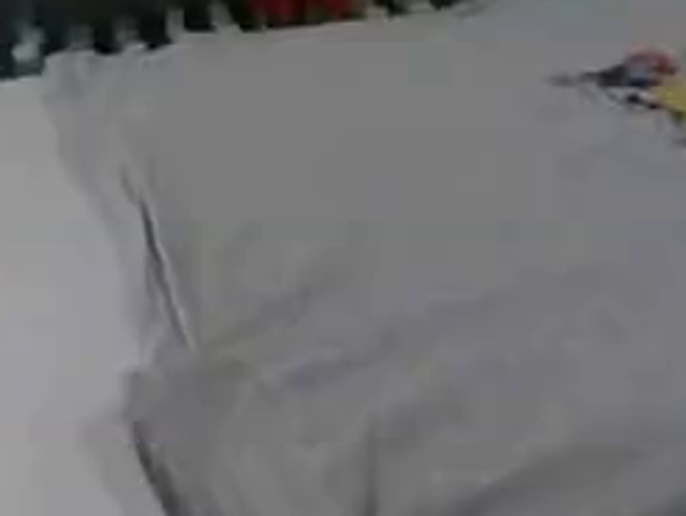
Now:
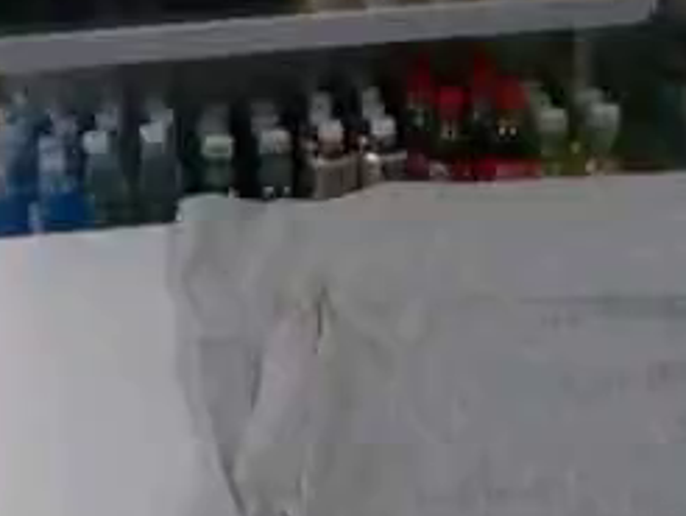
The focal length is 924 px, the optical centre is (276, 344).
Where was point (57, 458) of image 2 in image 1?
out of view
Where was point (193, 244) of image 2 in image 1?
[58, 88]
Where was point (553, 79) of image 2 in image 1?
out of view
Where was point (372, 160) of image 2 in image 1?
hidden
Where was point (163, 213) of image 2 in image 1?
hidden
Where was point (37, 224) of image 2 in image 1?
out of view
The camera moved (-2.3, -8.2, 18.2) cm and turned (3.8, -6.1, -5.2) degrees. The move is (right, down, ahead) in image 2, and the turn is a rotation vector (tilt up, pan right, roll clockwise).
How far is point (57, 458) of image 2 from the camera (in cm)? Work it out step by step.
Match in image 1: out of view, so can't triangulate
Estimated depth ≈ 26.8 cm
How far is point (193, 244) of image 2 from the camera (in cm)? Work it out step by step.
Match in image 1: (58, 88)
Lens distortion: small
Corrected for the turn = (58, 88) rotated by (-3.8, 6.1, 5.2) degrees = (183, 143)
Disparity in y = 143 - 244 = -101 px
Pixels from centre = 143 - 344 = -201 px
Depth = (focal length * move down - pixels from centre * move ahead) / disparity = (924 * (-8.2) - (-201) * 18.2) / (-101) = (-7576.8 - (-3658.2)) / (-101) = -3918.6 / (-101) = 38.8 cm
